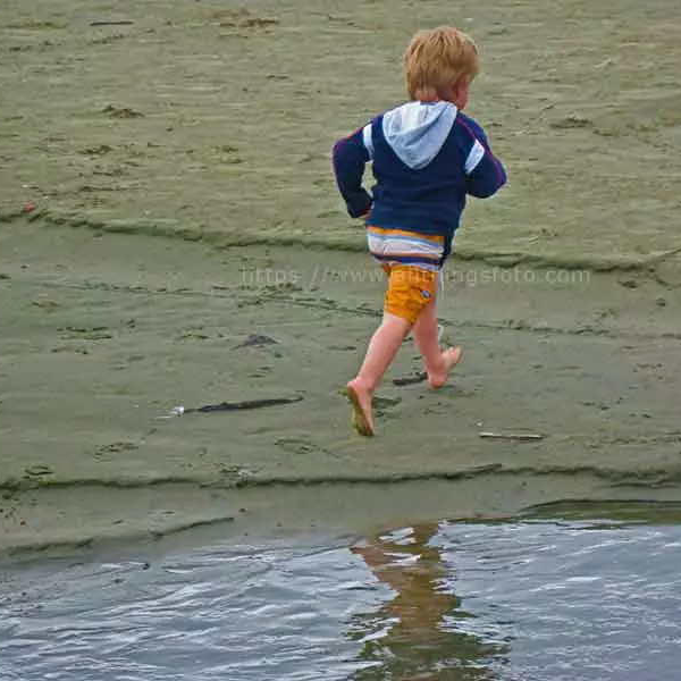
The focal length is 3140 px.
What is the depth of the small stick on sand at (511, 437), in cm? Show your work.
Edge pixels: (478, 435), (544, 438)
Actual size ≈ 23.9 cm
Size in pixels = √((544 - 478)² + (438 - 435)²) = 66 px
Distance from the camera = focal length · actual size / size in pixels = 3140 · 23.9 / 66 = 1137.1 cm
